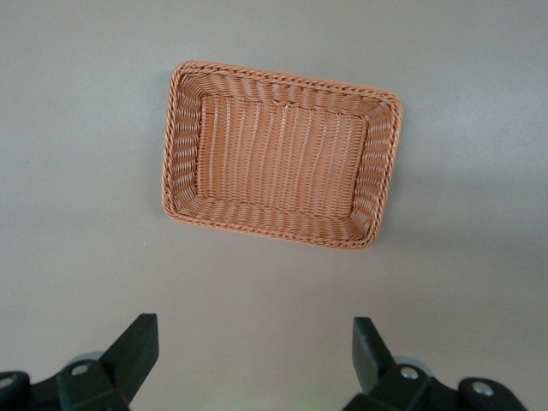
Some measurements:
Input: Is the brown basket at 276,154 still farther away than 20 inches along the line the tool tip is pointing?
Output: nope
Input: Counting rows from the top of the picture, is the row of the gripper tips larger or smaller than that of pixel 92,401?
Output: smaller
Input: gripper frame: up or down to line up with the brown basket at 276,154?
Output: up
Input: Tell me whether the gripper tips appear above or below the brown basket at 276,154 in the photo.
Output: below
